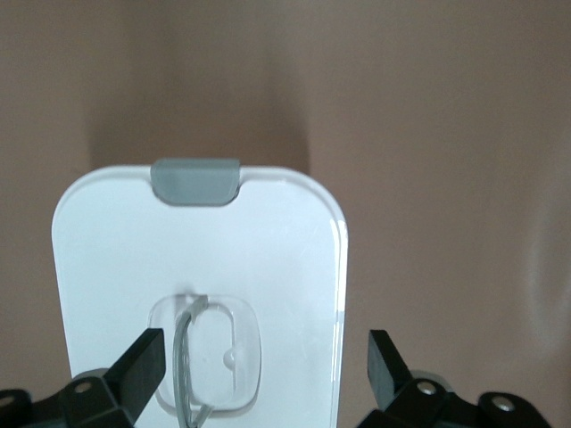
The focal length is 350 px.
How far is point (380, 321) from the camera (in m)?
0.460
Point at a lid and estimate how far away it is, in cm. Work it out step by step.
Location: (152, 250)
Edges: (60, 293), (344, 293)
Apparent span = 344 − 60 = 284 px
Real span ≈ 23.6 cm
Depth = focal length × real span ÷ apparent span = 350 × 23.6 ÷ 284 = 29.1 cm
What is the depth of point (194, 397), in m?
0.310
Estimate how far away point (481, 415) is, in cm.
9.6
